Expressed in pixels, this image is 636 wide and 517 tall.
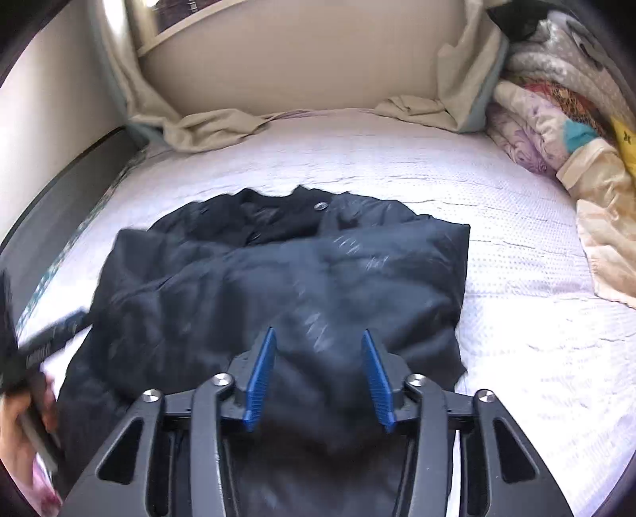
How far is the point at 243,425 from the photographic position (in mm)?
63

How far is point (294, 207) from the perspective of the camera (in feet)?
1.11

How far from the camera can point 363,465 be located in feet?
0.43

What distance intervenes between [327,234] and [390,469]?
0.25 meters

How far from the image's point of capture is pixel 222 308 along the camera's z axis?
7.45 inches

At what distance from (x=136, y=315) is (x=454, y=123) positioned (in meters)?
0.80

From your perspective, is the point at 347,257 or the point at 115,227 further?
the point at 115,227

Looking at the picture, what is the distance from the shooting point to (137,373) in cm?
17.9

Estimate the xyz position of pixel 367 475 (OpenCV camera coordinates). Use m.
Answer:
(0.037, 0.142, 0.125)

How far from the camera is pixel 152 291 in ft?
0.76

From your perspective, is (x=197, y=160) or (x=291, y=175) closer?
(x=291, y=175)

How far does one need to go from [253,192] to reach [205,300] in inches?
10.06

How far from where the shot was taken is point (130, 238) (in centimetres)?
30.3

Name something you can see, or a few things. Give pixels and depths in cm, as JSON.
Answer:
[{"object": "jacket", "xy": [278, 286], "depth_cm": 18.6}]

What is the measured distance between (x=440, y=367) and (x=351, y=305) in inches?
3.03

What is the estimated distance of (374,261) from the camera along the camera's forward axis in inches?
7.11

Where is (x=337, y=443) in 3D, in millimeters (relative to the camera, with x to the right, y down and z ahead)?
(15, 112, 132)
